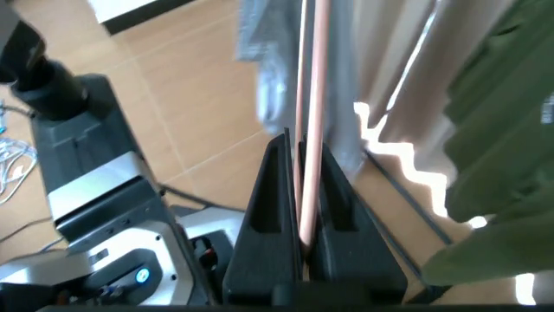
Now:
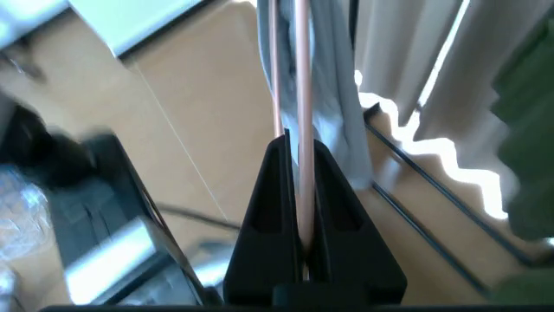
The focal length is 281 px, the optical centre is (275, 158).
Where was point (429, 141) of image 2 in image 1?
[392, 144]
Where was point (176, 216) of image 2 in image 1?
hidden
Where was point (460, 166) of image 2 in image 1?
[415, 167]
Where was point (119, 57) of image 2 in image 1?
[105, 24]
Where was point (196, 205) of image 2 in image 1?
[166, 178]
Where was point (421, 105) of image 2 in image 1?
[388, 108]
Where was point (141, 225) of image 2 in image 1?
[126, 155]
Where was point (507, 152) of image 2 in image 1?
[453, 146]
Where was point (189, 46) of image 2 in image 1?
[178, 25]
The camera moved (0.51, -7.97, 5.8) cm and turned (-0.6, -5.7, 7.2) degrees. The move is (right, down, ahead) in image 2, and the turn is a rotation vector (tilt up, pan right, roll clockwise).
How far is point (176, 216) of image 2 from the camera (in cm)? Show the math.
In image 1: hidden, so can't triangulate
Estimated depth ≈ 120.8 cm
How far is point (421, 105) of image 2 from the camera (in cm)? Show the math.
In image 1: (388, 108)
Lens distortion: small
With the camera's turn undone = (388, 108) rotated by (0.6, 5.7, -7.2) degrees = (414, 86)
Disparity in y = 86 − 105 = -19 px
Pixels from centre = 86 − 158 = -72 px
Depth = (focal length × move down − pixels from centre × move ahead) / disparity = (281 × (-7.97) − (-72) × 5.8) / (-19) = (-2239.57 − (-417.6)) / (-19) = -1821.97 / (-19) = 95.9 cm
